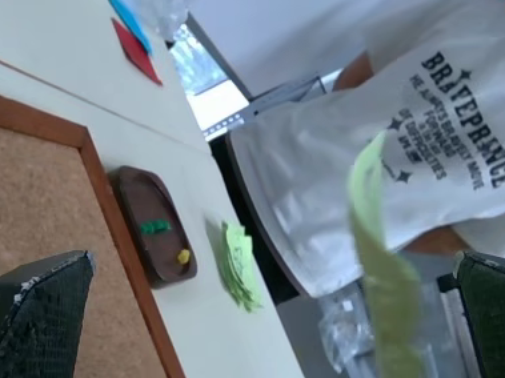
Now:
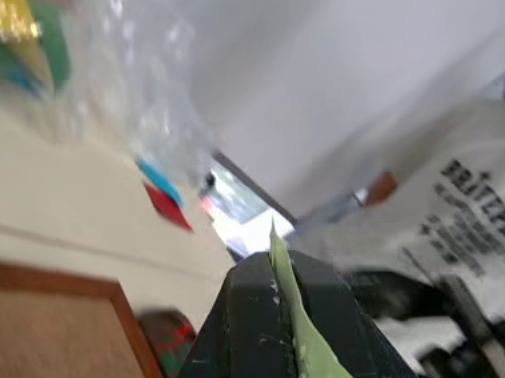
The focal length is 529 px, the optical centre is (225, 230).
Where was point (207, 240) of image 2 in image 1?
[176, 100]
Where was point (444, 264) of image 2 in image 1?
[407, 161]
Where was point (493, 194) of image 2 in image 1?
[469, 96]
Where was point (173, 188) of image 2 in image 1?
[143, 32]
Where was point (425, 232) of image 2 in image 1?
[394, 126]
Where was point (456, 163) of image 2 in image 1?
[439, 56]
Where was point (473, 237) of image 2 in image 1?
[441, 138]
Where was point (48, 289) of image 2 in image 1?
[5, 123]
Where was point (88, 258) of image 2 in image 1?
[50, 96]
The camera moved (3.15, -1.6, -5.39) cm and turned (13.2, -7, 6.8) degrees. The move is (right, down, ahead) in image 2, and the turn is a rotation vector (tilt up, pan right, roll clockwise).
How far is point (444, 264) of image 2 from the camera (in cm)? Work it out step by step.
Match in image 1: (407, 161)
Lens distortion: small
With the camera's turn undone = (407, 161) rotated by (-13.2, 7, -6.8) degrees = (478, 257)
Disparity in x = 478 - 444 = 34 px
Pixels from centre = 478 - 225 = 253 px
Depth = (focal length * move right - pixels from centre * move ahead) / disparity = (529 * 3.15 - 253 * (-5.39)) / 34 = (1666.35 - (-1363.67)) / 34 = 3030.02 / 34 = 89.1 cm
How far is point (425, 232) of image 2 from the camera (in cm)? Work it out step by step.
Match in image 1: (394, 126)
Lens distortion: small
With the camera's turn undone = (394, 126) rotated by (-13.2, 7, -6.8) degrees = (457, 224)
Disparity in x = 457 - 425 = 32 px
Pixels from centre = 457 - 225 = 232 px
Depth = (focal length * move right - pixels from centre * move ahead) / disparity = (529 * 3.15 - 232 * (-5.39)) / 32 = (1666.35 - (-1250.48)) / 32 = 2916.83 / 32 = 91.2 cm
